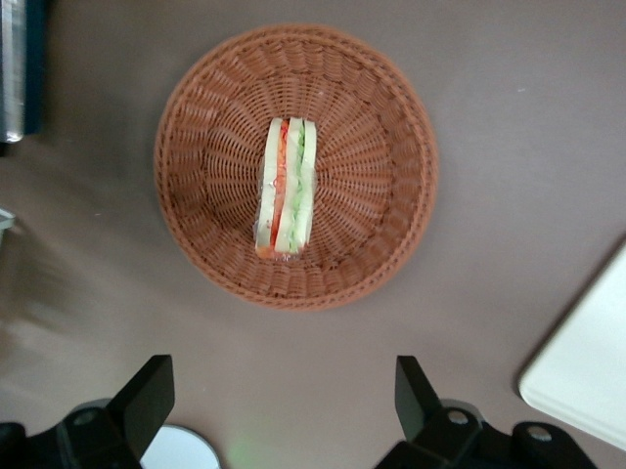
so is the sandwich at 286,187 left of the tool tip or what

yes

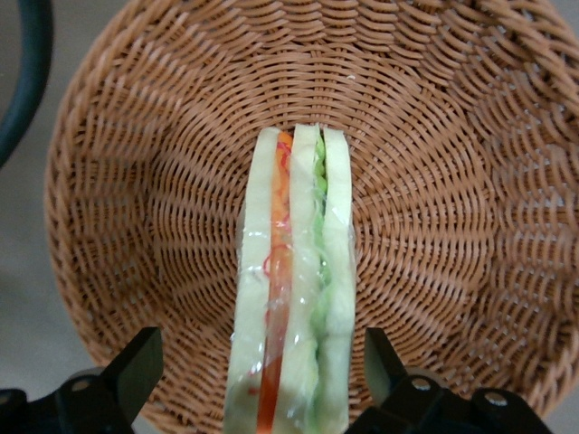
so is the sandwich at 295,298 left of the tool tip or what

no

